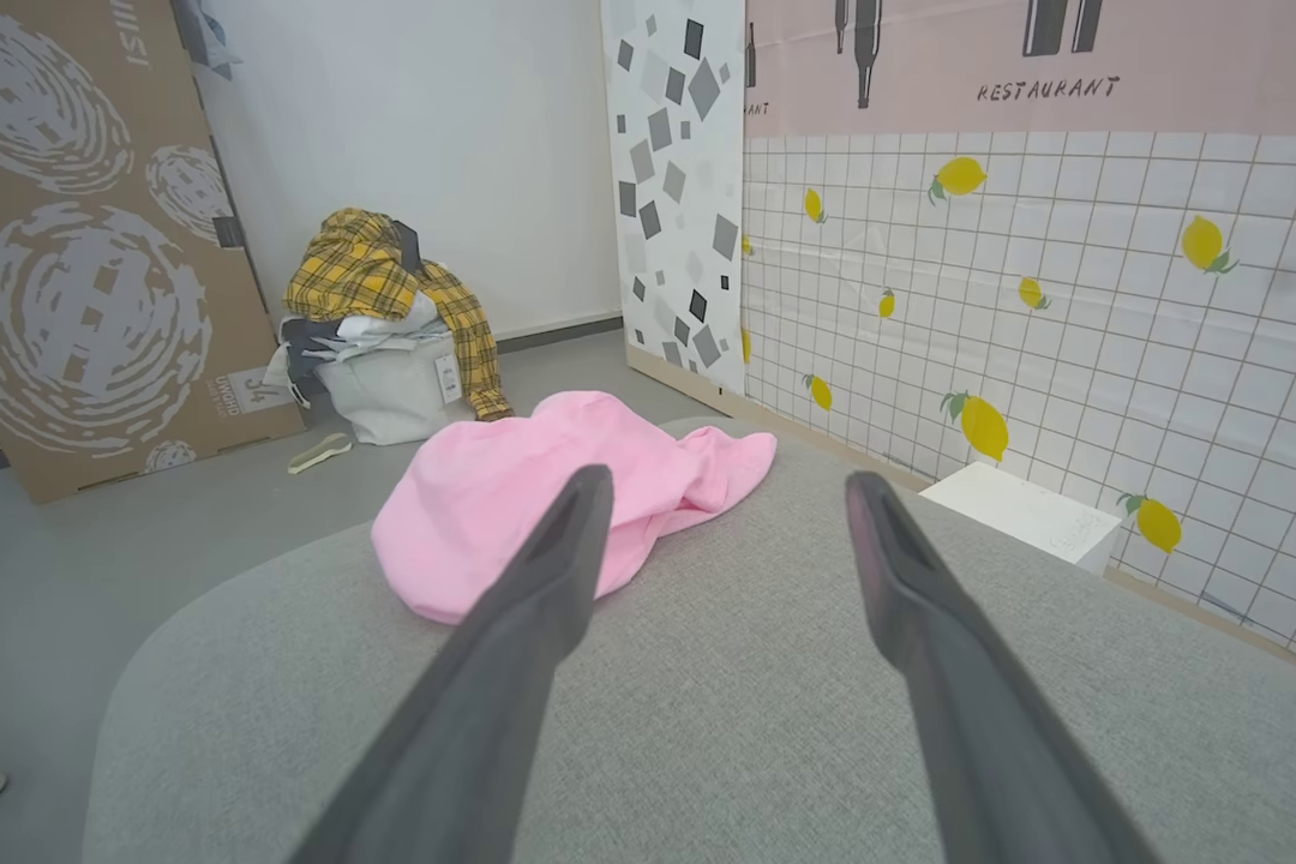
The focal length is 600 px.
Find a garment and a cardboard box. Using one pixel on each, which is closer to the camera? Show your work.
Garment: pixel (486, 475), depth ≈ 37.3 cm
Cardboard box: pixel (108, 337), depth ≈ 123.9 cm
Compare the depths: 37.3 < 123.9
Closer: garment
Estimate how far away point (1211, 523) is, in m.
0.702
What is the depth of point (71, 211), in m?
1.132
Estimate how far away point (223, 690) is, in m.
0.311
